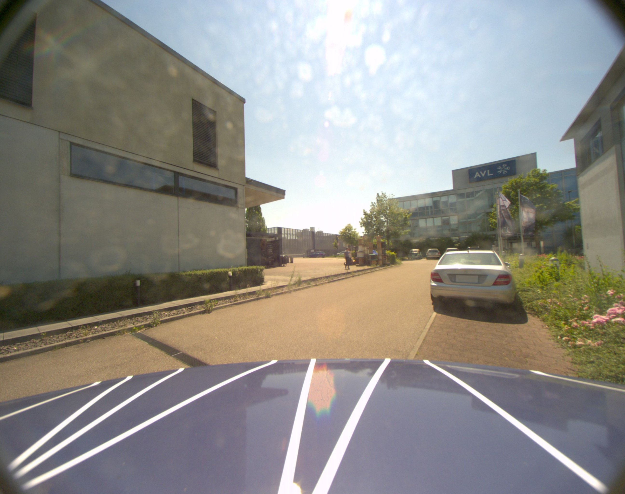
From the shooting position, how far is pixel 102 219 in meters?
6.52

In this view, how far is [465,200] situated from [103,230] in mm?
44799

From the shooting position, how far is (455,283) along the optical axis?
5.16m

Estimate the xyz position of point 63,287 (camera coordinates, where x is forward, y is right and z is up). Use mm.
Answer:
(5187, -5921, -889)

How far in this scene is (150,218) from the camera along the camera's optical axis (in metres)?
7.48

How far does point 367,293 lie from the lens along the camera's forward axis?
8572 millimetres

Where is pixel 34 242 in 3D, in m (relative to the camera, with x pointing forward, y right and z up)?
(5.46, -6.96, 0.19)

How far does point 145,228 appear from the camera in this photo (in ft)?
24.2

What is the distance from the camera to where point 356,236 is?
45.3m

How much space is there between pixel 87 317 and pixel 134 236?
2760 mm

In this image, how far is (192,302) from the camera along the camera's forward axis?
23.4 feet

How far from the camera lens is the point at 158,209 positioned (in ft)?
25.3

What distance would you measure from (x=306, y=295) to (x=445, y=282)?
509 centimetres

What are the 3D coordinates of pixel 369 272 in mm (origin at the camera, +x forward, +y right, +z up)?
(16021, 4094, -1670)

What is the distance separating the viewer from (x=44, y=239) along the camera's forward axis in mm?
5611

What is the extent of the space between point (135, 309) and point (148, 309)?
35 cm

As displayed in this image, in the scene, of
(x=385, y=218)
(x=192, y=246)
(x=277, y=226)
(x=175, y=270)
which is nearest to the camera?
(x=175, y=270)

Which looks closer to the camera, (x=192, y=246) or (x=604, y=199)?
(x=192, y=246)

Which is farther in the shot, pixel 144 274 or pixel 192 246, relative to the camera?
pixel 192 246

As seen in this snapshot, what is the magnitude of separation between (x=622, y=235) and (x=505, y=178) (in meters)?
29.1

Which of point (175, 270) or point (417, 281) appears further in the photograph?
point (417, 281)

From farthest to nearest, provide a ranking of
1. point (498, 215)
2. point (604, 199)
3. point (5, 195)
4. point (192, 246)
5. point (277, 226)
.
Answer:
point (277, 226), point (498, 215), point (604, 199), point (192, 246), point (5, 195)

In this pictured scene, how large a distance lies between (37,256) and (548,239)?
155 feet
